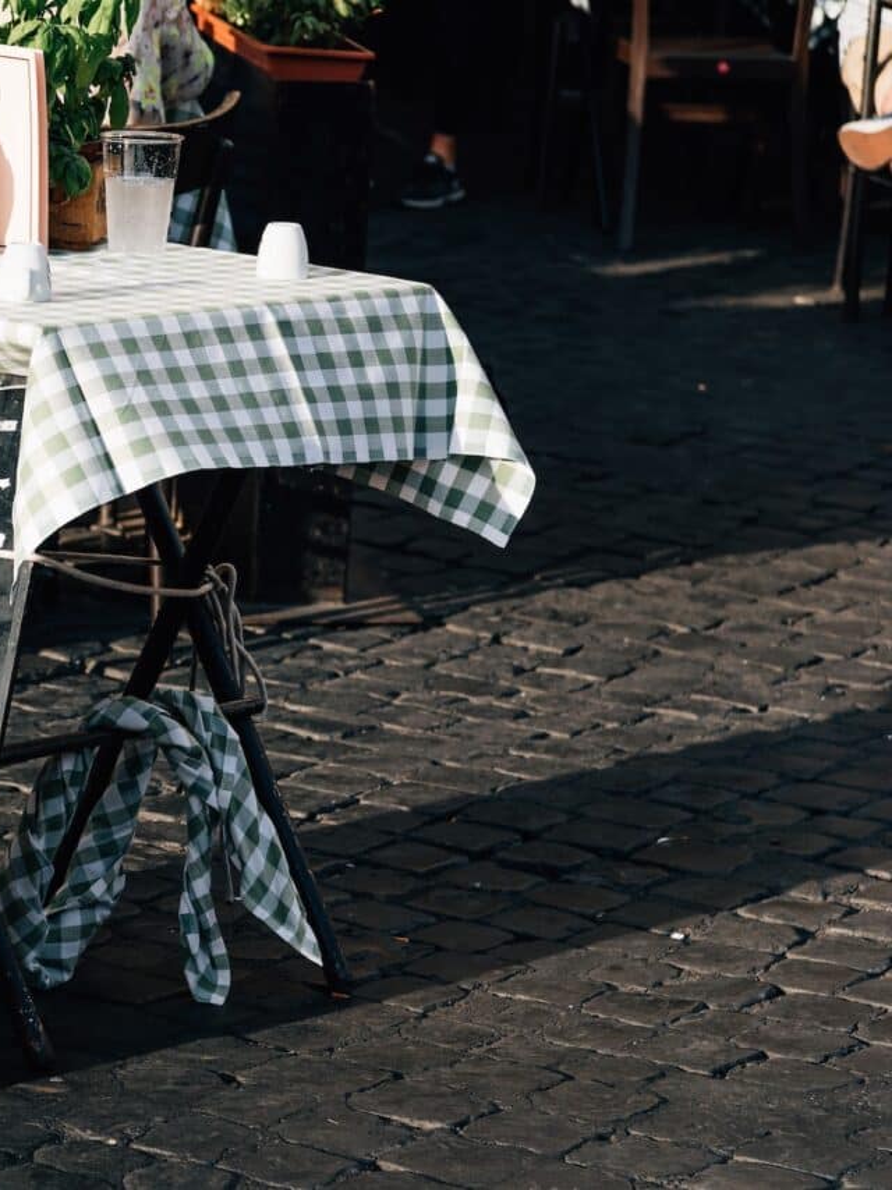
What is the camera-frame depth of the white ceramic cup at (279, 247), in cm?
799.7
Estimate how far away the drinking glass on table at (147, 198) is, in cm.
840.7
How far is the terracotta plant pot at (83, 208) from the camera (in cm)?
868.5
